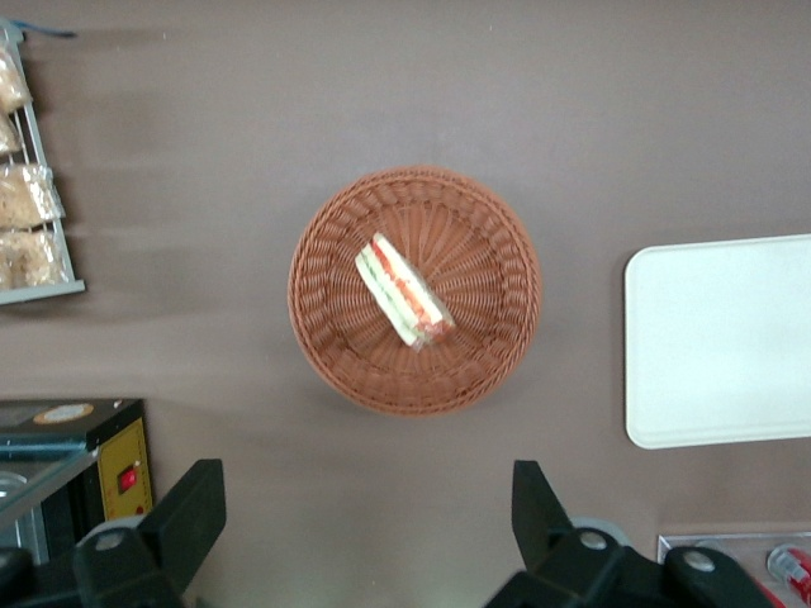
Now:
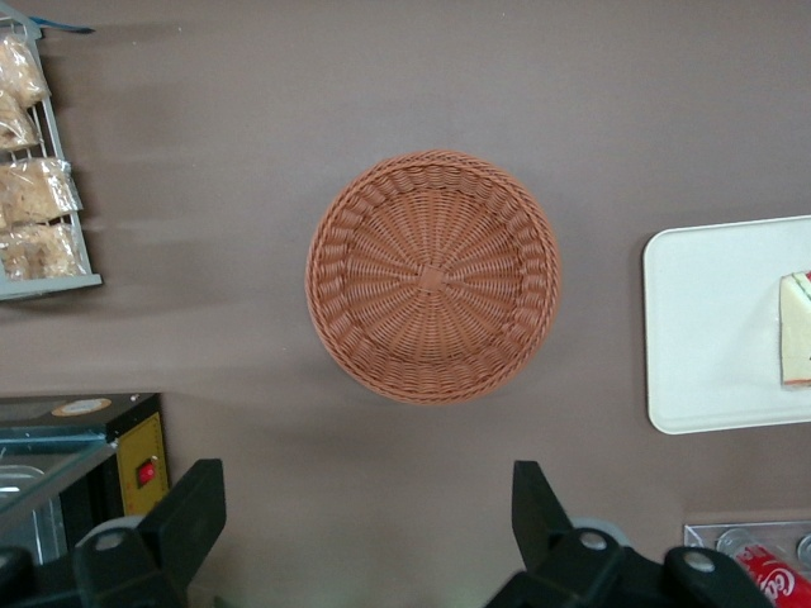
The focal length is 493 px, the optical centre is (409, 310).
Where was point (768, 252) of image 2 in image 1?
[749, 271]
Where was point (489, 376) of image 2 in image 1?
[469, 390]
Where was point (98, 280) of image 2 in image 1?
[81, 287]
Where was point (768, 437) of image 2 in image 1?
[743, 452]
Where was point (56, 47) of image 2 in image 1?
[38, 51]
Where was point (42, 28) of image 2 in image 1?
[24, 32]
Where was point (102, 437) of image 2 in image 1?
[82, 446]
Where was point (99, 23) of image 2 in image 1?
[82, 27]
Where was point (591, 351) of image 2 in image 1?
[571, 365]
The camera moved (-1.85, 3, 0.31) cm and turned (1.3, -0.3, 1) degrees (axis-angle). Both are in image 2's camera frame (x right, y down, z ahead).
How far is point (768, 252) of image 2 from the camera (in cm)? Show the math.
In image 1: (749, 271)
Lens distortion: small
With the camera's turn undone = (749, 271) rotated by (-1.3, 0.3, -1) degrees = (752, 276)
Disparity in y = 276 - 252 = 24 px
Pixels from centre = 276 - 310 = -34 px
Depth = (focal length × move down - pixels from centre × move ahead) / disparity = (493 × 3 - (-34) × 0.31) / 24 = (1479 - (-10.54)) / 24 = 1489.54 / 24 = 62.1 cm
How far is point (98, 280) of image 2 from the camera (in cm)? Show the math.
In image 1: (81, 287)
Lens distortion: small
With the camera's turn undone = (81, 287) rotated by (-1.3, 0.3, -1) degrees = (85, 304)
Disparity in y = 304 - 280 = 24 px
Pixels from centre = 304 - 310 = -6 px
Depth = (focal length × move down - pixels from centre × move ahead) / disparity = (493 × 3 - (-6) × 0.31) / 24 = (1479 - (-1.86)) / 24 = 1480.86 / 24 = 61.7 cm
